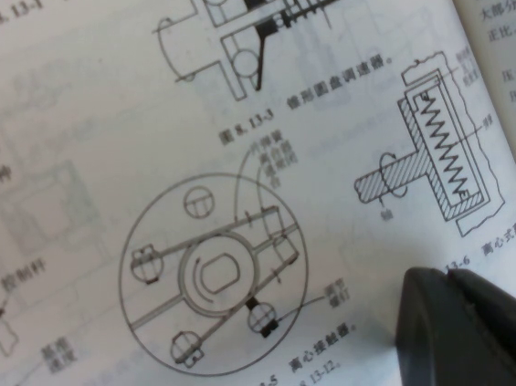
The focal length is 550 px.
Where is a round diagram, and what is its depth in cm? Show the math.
Location: (212, 283)
Edges: (120, 274), (307, 274)
Apparent span = 307 − 120 = 187 px
Real span ≈ 3.9 cm
Depth = focal length × real span / apparent span = 550 × 3.9 / 187 = 11.5 cm
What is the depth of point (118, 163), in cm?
10.6
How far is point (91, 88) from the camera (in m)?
0.105
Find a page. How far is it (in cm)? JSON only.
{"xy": [202, 152], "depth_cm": 11.1}
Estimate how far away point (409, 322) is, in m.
0.103
